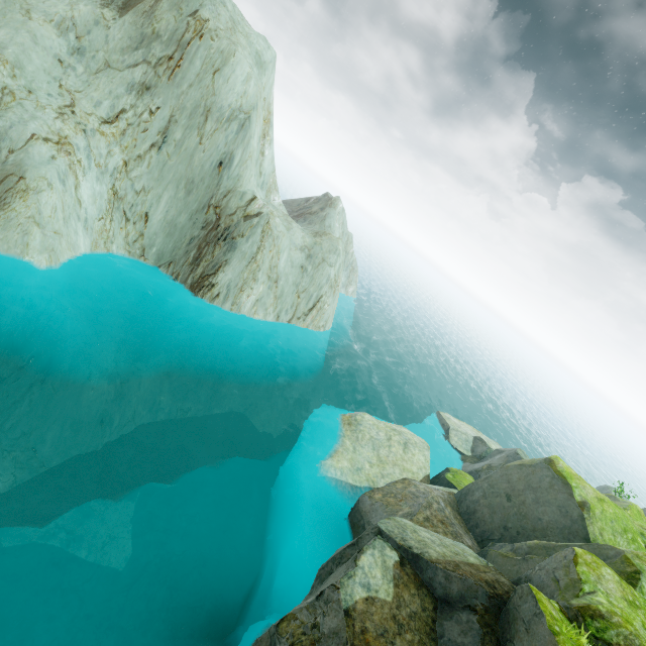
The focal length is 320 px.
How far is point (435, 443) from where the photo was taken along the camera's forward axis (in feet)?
80.8

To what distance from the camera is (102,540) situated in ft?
36.4

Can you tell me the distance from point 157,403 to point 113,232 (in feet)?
32.9

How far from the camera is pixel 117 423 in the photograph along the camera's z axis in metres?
17.8

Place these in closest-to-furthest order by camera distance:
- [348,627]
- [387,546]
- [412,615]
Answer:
[348,627]
[412,615]
[387,546]

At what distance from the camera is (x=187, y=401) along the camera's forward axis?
2047 cm

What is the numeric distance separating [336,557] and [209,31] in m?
23.4

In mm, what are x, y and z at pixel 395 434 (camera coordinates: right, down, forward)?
(4259, 6583, 19062)

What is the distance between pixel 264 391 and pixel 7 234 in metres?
16.4

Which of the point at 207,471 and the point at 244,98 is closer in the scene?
the point at 207,471

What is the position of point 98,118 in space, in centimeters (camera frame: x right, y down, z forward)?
(-1078, -981, 1551)

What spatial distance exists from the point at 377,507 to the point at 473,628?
611cm

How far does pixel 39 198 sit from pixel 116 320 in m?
6.49

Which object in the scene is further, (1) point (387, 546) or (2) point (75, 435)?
(2) point (75, 435)

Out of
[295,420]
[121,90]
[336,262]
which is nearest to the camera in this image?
[121,90]

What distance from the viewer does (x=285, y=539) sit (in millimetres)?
12328

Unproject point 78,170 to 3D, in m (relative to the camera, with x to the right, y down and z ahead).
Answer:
(-11.34, -7.08, 14.96)

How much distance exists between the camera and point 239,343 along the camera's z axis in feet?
71.2

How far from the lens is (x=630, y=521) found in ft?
39.4

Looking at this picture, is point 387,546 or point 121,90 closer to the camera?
point 387,546

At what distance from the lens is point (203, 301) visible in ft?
64.2

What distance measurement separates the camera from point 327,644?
6.06m

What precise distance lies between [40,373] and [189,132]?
1413 centimetres
